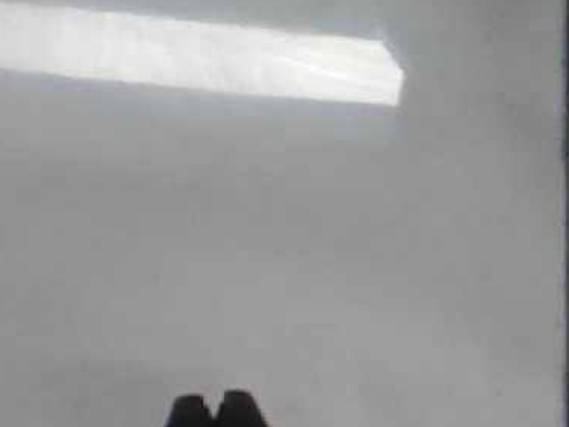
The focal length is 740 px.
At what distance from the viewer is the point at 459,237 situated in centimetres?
18.6

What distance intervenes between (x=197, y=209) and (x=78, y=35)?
0.163 ft

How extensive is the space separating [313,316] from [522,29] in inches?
3.74

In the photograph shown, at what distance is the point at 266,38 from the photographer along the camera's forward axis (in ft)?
0.612

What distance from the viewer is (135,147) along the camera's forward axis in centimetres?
17.3

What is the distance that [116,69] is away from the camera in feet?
0.579

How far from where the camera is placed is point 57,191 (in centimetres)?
16.7

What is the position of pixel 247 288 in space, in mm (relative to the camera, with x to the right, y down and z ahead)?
(-8, 17, 171)

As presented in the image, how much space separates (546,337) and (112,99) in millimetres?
118

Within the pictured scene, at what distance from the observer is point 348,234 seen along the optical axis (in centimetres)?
18.0

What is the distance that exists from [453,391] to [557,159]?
67 millimetres

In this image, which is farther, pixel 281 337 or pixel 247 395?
pixel 281 337

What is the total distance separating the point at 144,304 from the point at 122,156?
3.5 centimetres

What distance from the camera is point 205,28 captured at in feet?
0.603

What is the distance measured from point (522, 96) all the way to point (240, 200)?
81 mm

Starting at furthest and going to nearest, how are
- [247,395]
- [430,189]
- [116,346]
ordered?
[430,189] → [116,346] → [247,395]

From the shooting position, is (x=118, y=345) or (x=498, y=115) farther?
(x=498, y=115)

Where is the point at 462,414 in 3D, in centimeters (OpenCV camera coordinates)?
(4.0, 4.6, 17.3)

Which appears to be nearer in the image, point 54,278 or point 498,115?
point 54,278

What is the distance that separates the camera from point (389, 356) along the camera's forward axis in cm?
17.3

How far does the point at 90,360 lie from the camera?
15.8 cm

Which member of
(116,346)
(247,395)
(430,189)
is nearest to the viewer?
(247,395)

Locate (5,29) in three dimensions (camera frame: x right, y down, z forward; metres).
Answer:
(-0.065, -0.042, 0.170)
